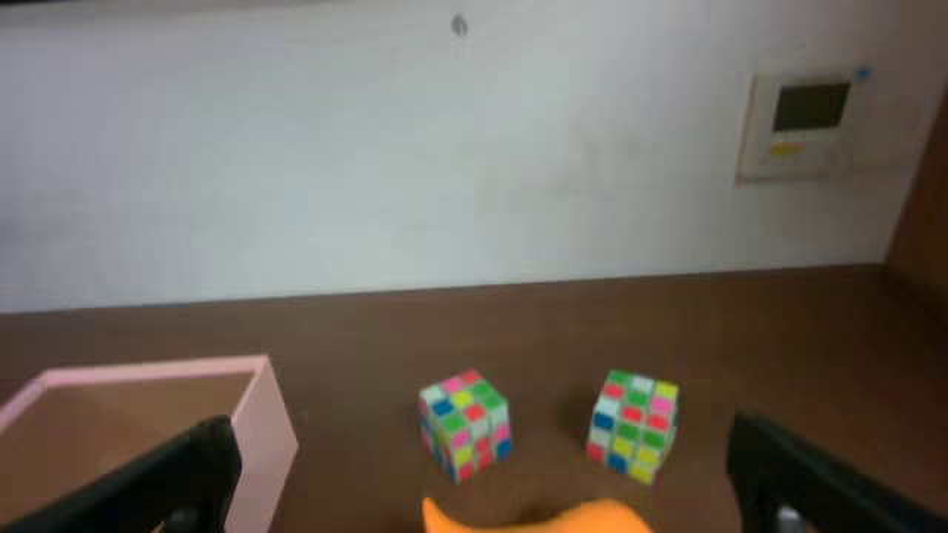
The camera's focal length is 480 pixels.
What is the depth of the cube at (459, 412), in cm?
38.8
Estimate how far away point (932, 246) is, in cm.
58.6
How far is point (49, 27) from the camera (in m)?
0.548
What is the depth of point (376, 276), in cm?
68.0
